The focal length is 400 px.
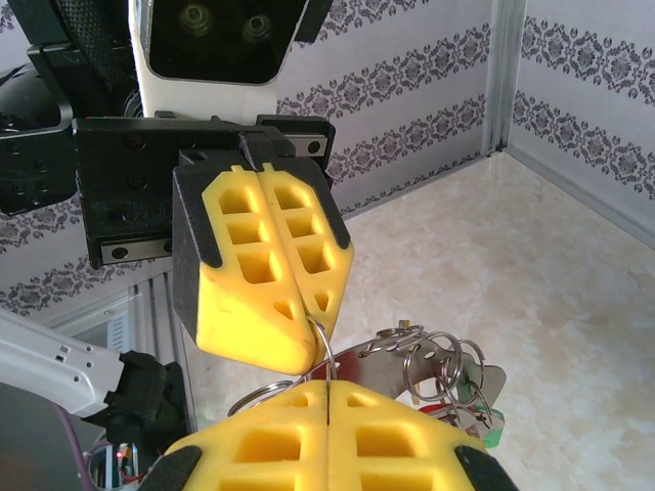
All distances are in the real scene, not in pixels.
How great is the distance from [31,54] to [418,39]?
637 mm

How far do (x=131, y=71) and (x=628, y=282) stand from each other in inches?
25.69

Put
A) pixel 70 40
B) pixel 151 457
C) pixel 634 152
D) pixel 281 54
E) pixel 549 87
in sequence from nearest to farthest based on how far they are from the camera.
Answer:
pixel 281 54 < pixel 70 40 < pixel 151 457 < pixel 634 152 < pixel 549 87

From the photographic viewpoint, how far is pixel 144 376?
1.539 feet

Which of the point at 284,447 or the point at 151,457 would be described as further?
the point at 151,457

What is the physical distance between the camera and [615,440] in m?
0.436

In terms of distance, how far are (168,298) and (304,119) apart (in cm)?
63.8

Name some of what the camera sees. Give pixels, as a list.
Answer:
- perforated metal tag (487,378)
- green key (492,436)

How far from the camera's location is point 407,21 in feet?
2.152

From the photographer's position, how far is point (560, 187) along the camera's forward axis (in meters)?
0.726

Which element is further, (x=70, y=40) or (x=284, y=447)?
(x=70, y=40)

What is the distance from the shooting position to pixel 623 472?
1.366ft

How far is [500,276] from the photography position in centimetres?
61.6

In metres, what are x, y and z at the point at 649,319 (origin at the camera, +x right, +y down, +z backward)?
(0.421, 0.091, -0.521)

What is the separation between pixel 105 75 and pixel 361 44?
55.2 centimetres

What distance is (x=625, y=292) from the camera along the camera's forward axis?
1.816 ft

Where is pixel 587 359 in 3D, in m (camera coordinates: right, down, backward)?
(0.328, 0.138, -0.502)

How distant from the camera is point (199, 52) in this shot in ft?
0.414
